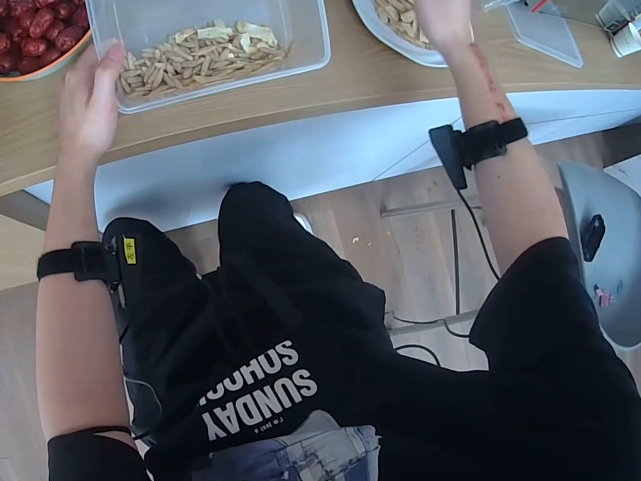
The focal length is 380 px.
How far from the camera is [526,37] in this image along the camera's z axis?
0.533 metres

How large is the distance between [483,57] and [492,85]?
33mm

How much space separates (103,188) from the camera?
0.647m

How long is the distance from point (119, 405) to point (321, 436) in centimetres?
17.3

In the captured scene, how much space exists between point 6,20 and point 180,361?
1.543 ft

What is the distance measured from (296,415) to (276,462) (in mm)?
75

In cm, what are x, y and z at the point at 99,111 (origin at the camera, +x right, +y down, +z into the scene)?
(-18.8, -11.2, 27.6)

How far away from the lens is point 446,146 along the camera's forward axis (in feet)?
1.267

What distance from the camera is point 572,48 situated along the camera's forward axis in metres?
0.577

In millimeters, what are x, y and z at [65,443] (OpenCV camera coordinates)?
(-193, 168, 222)

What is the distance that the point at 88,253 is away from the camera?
28.5 centimetres

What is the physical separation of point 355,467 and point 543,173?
30.9cm

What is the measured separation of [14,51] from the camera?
11.36 inches

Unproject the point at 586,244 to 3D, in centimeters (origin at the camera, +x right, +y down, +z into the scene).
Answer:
(55.9, 1.4, 65.3)

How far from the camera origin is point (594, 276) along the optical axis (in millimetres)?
689

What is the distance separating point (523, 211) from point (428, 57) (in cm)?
24.5

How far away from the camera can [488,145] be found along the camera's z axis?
34.9cm

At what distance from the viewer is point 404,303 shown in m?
1.342
